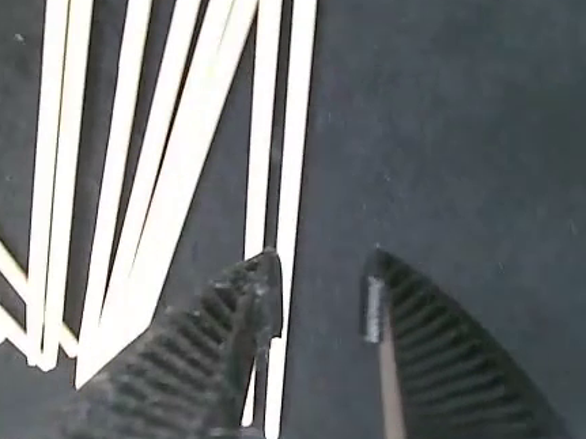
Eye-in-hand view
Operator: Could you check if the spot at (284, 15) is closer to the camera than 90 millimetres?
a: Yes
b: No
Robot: b
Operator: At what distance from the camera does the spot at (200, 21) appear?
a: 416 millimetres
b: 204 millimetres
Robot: b
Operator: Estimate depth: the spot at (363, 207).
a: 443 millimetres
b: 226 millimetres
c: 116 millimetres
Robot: b
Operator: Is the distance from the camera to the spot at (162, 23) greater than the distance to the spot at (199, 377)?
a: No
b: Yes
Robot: b
